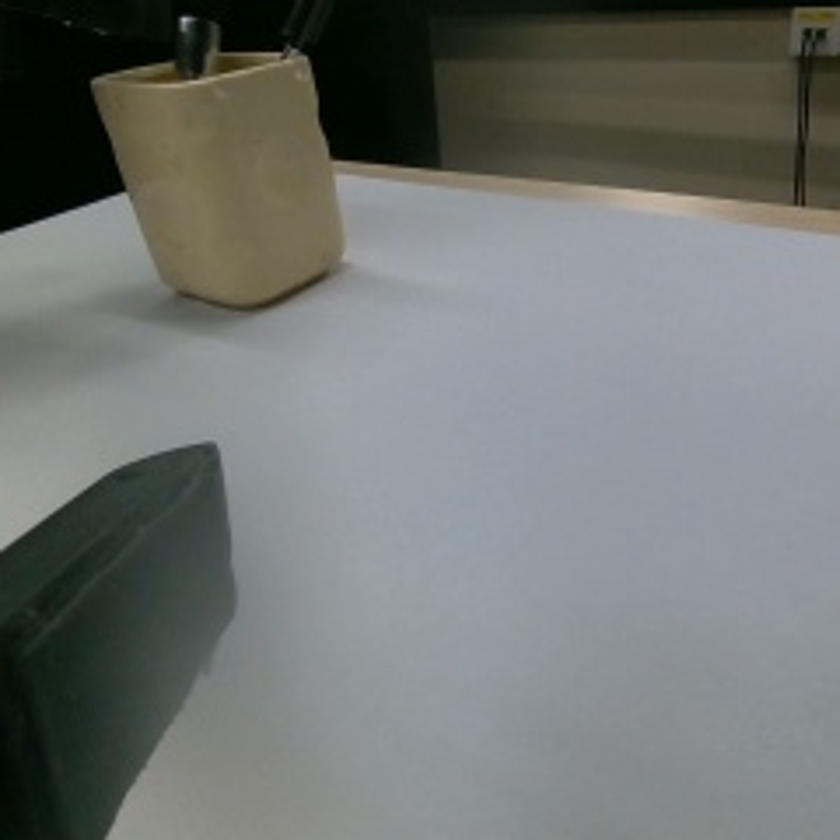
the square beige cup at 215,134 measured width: 9.8 centimetres
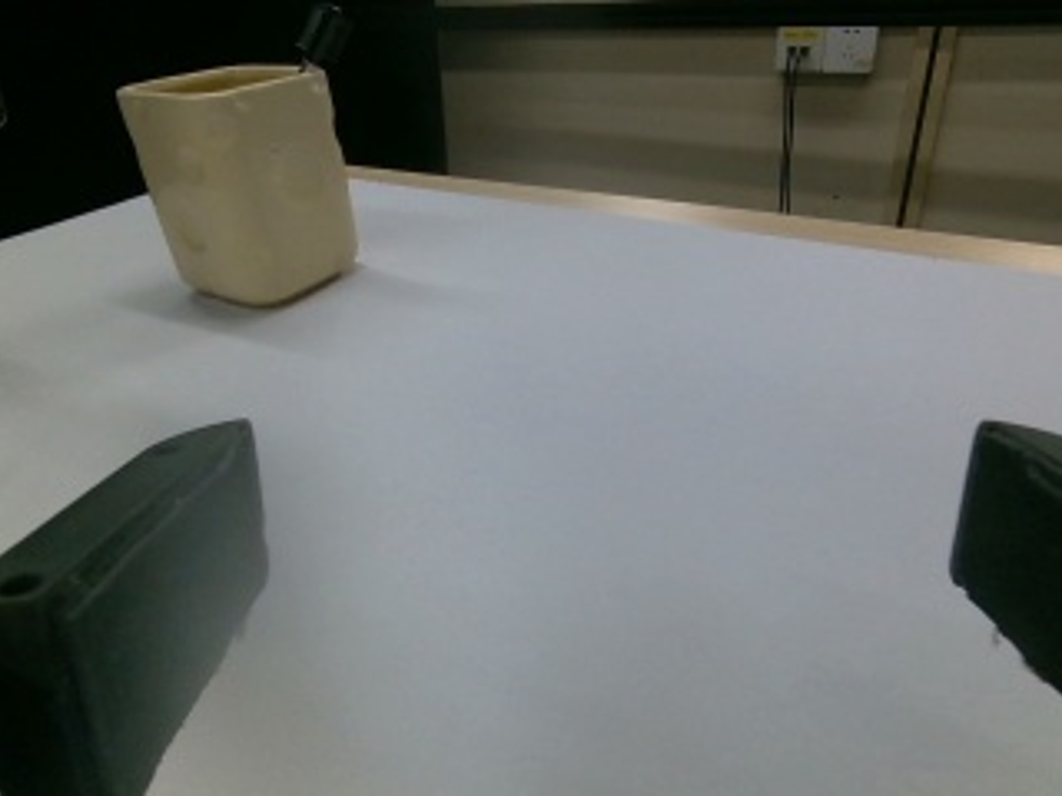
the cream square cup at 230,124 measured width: 9.7 centimetres
